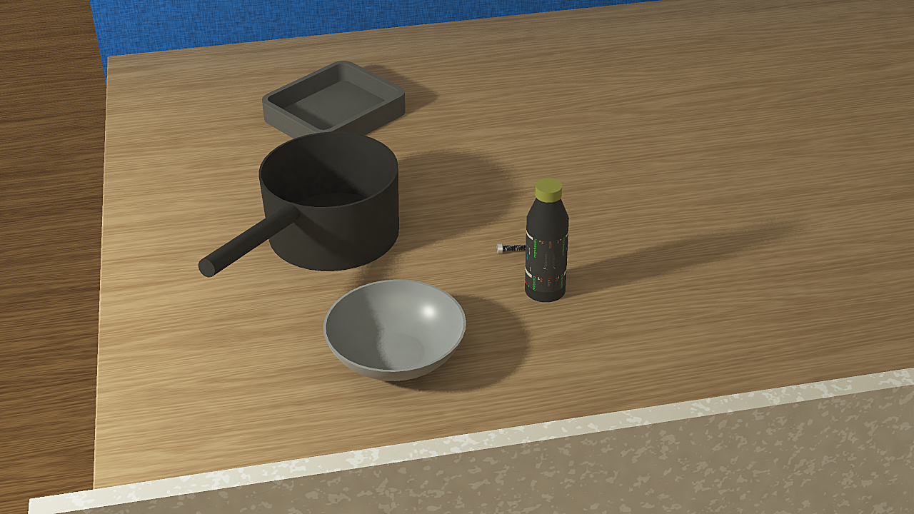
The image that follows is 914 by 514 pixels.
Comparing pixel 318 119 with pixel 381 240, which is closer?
pixel 381 240

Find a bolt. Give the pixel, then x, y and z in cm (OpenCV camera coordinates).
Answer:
(509,248), at (6.5, -1.1, 161.4)

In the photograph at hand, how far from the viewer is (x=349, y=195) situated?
1.72 metres

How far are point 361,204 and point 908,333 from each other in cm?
64.5

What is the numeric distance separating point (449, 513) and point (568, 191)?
694 mm

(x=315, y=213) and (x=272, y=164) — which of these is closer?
(x=315, y=213)

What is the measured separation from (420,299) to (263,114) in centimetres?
51.9

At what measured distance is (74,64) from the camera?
391.3cm

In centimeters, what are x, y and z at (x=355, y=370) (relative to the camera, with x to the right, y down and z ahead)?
(-10.9, 12.1, 140.3)

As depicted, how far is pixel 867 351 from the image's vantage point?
4.811ft

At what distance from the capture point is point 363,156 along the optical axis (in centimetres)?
167.8

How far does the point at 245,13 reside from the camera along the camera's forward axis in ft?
6.68

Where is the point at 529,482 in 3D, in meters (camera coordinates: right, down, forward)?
(0.062, 0.192, 1.117)

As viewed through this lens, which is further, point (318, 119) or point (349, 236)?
point (318, 119)

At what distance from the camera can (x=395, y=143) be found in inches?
71.82

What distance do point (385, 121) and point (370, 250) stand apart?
1.054 feet

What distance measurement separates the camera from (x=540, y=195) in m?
1.47

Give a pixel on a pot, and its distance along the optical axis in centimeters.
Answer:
(322,183), 170.9 centimeters

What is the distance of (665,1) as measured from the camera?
85.04 inches
